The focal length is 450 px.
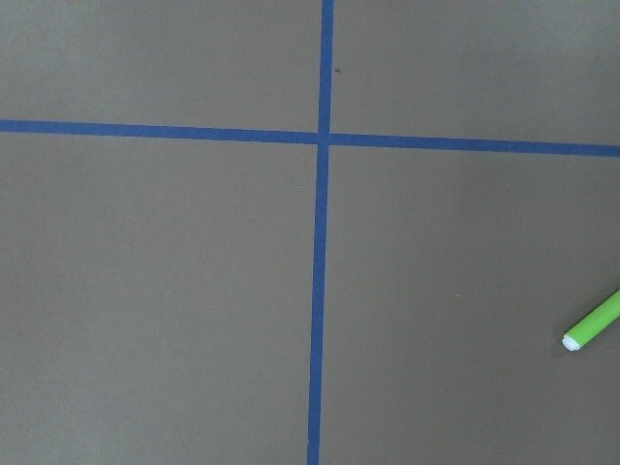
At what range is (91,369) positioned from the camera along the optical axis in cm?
37.5

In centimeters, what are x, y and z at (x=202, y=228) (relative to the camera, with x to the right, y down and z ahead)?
(-9.0, -0.5, 37.9)

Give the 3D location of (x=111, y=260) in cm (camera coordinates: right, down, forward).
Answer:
(-16.6, 2.1, 37.6)

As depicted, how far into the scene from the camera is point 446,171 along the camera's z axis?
0.387m

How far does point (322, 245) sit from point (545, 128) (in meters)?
0.220

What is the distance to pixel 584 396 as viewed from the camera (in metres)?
0.388

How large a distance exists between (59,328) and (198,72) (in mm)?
245

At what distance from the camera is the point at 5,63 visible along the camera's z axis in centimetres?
37.5

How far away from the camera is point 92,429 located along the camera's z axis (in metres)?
0.374

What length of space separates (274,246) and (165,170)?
112 millimetres

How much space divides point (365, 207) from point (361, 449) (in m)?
0.206

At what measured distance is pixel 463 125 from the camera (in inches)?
15.27

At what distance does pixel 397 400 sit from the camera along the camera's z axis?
38.3cm

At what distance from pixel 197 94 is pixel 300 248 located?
0.157 m

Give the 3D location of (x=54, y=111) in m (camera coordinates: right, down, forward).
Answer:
(-0.214, -0.103, 0.376)

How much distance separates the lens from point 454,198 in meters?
0.387

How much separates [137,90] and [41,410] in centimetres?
27.9

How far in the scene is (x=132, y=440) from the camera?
1.230 feet
